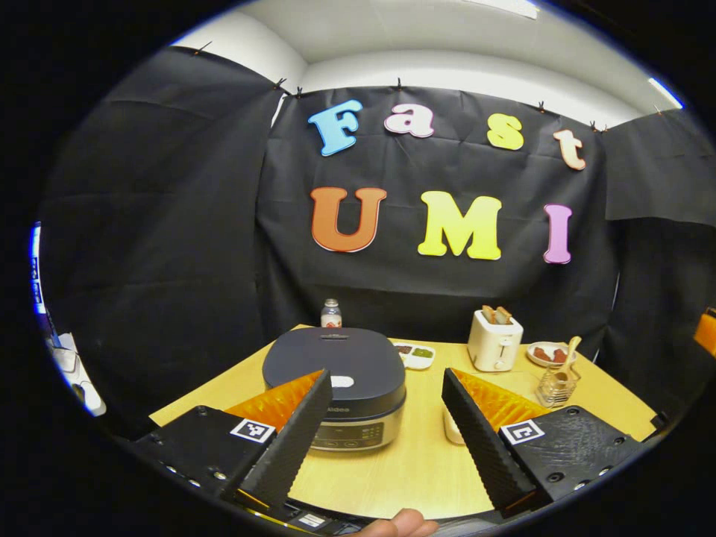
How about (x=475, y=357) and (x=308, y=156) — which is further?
(x=308, y=156)

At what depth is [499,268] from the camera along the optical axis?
2.588ft

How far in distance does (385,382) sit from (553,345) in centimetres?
71.6

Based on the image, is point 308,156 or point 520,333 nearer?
point 520,333

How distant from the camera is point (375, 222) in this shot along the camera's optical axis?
0.89 meters

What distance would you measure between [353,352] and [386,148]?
0.88m

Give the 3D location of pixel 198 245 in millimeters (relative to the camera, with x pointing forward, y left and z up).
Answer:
(732, 598, 95)

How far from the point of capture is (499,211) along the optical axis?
0.77 meters

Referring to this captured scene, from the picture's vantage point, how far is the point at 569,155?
62.5 cm

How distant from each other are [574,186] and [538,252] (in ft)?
1.32

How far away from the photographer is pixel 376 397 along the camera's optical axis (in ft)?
0.79

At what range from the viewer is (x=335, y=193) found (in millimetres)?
916

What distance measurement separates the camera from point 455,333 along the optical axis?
84.3 cm

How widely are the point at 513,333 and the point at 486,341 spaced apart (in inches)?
2.99

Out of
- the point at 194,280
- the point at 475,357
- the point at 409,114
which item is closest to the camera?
the point at 475,357

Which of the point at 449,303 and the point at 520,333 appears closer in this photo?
the point at 520,333

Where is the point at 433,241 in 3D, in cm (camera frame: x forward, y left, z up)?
(84.4, -27.8, 11.6)

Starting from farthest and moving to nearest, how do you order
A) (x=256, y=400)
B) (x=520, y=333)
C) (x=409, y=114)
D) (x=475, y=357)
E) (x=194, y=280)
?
1. (x=409, y=114)
2. (x=194, y=280)
3. (x=475, y=357)
4. (x=520, y=333)
5. (x=256, y=400)

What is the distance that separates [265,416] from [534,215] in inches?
40.10

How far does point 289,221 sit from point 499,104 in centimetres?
115.1

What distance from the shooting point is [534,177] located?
0.70m

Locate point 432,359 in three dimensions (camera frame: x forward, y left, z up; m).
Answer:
(0.623, -0.208, -0.302)

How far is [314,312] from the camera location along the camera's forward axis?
0.97m
